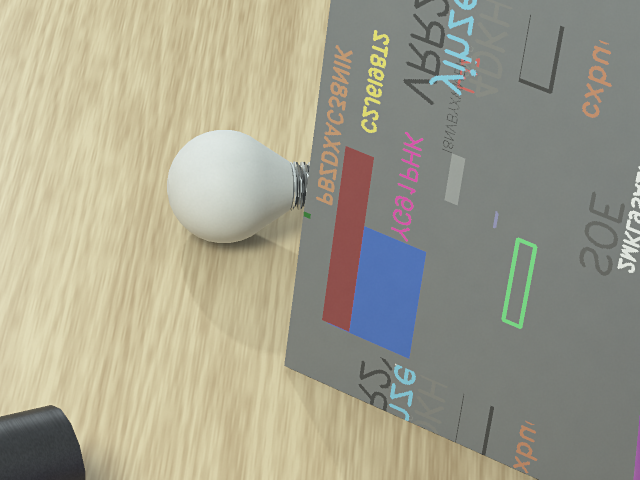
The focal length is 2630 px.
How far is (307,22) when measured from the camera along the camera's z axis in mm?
847

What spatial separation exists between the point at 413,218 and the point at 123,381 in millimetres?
91

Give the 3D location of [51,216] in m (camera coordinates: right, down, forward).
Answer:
(-0.075, -0.007, 0.739)

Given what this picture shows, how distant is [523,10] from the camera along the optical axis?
604 millimetres

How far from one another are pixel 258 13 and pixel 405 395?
0.212 m

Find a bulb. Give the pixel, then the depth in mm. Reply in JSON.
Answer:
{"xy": [232, 186], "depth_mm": 717}

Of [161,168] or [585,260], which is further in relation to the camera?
[161,168]

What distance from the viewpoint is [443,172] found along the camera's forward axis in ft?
2.088

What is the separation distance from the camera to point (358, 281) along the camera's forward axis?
66.6 cm

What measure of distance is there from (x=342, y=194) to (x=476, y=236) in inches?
1.48

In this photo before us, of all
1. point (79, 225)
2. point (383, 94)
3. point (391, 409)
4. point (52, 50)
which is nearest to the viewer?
point (383, 94)

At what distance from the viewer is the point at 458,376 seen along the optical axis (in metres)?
0.663

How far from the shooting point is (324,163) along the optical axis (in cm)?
65.4

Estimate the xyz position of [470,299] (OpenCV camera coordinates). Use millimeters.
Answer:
(37, 15, 650)

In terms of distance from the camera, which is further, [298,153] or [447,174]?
[298,153]

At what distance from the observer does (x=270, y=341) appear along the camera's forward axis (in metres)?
0.702

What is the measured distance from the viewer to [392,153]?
2.106ft

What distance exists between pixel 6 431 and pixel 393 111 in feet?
0.394
